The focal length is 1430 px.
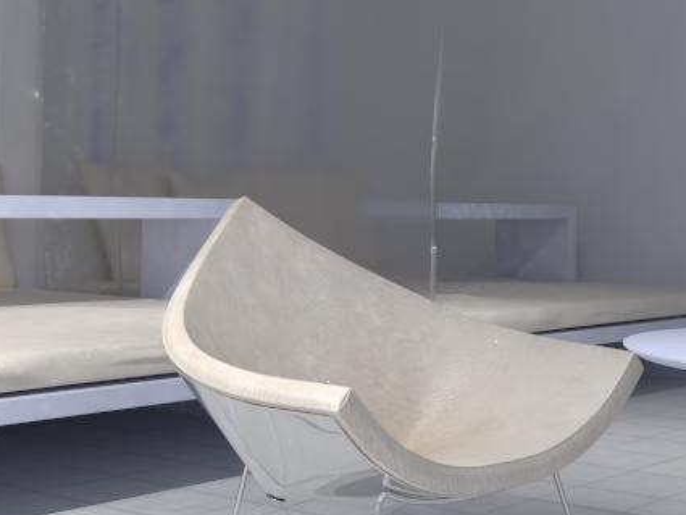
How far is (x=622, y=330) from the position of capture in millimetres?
5336

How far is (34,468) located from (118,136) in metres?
1.69

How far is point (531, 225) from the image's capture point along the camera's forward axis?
6678mm

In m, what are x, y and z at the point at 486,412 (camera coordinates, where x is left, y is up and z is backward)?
(-0.29, -0.31, -2.87)

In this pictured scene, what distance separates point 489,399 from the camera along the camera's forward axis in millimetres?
2895

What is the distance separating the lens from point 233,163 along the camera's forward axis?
5026 millimetres

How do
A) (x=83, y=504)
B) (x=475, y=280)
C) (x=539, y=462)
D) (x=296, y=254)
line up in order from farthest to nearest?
(x=475, y=280)
(x=83, y=504)
(x=296, y=254)
(x=539, y=462)

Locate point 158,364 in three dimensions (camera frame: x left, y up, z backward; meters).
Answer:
(0.45, -0.26, -3.60)

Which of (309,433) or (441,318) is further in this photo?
(441,318)

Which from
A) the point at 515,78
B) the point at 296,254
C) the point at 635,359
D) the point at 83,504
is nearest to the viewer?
the point at 635,359

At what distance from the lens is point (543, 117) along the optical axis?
7.18 meters

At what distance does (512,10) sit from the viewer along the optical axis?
7283mm

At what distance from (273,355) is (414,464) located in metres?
0.56

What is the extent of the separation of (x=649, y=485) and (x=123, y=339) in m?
1.46

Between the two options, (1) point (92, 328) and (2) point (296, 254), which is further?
(1) point (92, 328)

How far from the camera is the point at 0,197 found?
13.7ft

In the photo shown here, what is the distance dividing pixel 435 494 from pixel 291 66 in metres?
2.66

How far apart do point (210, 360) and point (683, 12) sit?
481cm

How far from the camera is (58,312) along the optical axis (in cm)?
420

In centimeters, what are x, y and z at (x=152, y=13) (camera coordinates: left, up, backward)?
(70, 89, -525)

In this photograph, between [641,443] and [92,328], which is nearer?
[92,328]

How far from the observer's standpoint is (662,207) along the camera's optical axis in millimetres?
6752

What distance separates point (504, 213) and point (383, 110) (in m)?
1.70
